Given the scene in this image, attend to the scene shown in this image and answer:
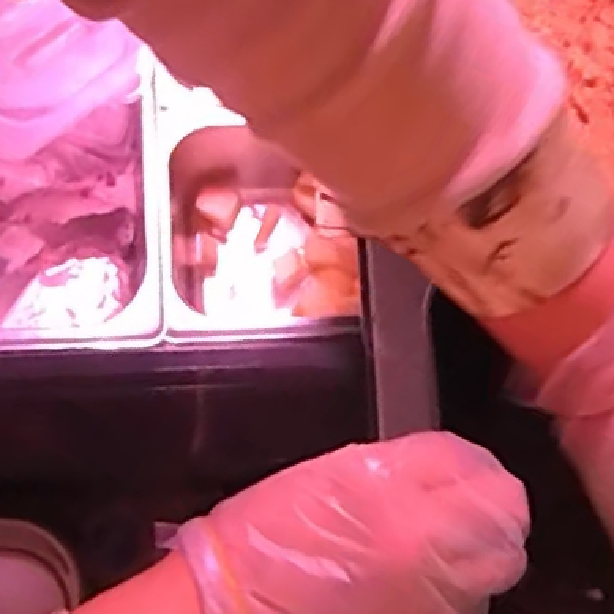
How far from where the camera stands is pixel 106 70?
599mm

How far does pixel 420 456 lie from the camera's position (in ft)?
1.00

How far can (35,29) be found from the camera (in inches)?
24.12

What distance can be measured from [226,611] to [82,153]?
17.55 inches

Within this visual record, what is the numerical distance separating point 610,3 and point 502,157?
23.4 cm

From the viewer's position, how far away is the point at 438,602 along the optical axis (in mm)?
288

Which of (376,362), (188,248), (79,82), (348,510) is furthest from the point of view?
(188,248)

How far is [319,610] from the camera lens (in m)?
0.28

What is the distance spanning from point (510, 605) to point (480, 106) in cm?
21.0

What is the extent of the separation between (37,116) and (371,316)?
0.30m

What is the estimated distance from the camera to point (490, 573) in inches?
11.84

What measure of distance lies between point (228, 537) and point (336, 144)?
0.14m

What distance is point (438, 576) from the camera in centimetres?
28.6

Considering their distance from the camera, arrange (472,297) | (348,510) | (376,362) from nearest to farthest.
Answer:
1. (348,510)
2. (472,297)
3. (376,362)

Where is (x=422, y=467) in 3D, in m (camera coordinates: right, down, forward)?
(0.038, 0.054, 0.303)

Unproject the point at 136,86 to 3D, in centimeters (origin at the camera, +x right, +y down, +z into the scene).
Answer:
(-11.8, -15.2, 60.4)

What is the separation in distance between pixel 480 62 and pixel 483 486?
138 millimetres

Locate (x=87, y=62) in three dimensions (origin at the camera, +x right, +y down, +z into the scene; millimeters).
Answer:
(-152, -169, 604)

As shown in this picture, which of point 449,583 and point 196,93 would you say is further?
point 196,93

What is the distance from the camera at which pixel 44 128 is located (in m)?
0.59

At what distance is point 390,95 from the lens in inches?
11.12

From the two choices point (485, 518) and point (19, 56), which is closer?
point (485, 518)

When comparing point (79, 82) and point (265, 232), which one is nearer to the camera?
point (79, 82)
